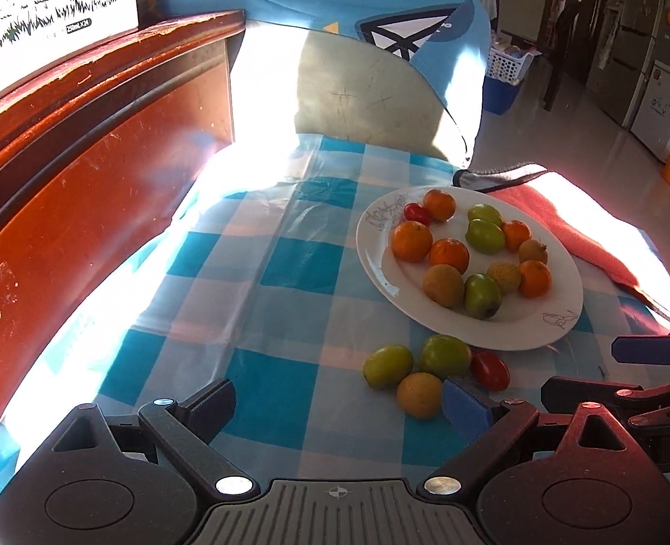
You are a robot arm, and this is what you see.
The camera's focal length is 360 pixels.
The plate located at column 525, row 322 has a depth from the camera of 9.2 inches.
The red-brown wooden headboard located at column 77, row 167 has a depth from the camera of 7.5 inches.
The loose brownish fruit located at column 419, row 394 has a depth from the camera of 7.3 inches.
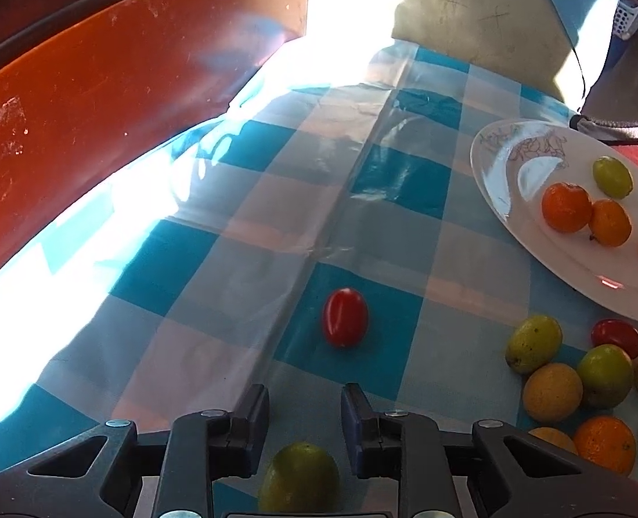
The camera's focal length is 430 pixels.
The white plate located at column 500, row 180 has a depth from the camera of 10.2 inches.
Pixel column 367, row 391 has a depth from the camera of 6.8 inches.
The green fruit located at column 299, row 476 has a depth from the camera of 4.9 inches.
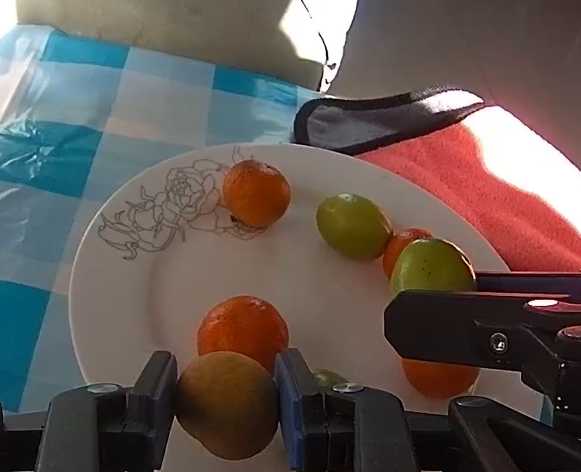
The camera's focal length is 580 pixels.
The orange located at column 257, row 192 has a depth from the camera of 9.9 inches.
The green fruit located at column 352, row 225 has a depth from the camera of 10.0 inches.
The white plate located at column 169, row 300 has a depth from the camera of 8.8 inches.
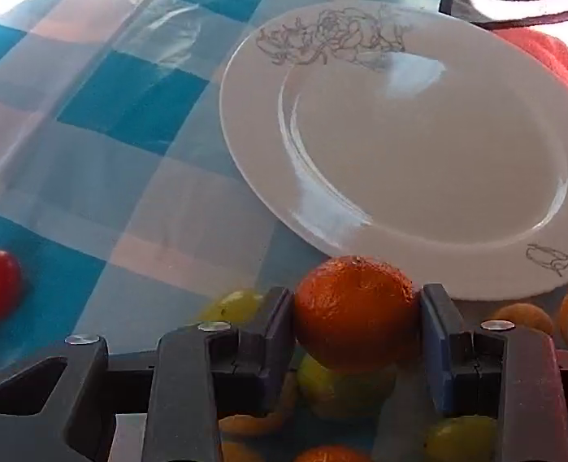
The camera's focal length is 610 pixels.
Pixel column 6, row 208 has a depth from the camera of 9.1 inches.
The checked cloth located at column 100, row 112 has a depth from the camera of 10.6 inches.
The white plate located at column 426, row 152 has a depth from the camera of 11.1 inches.
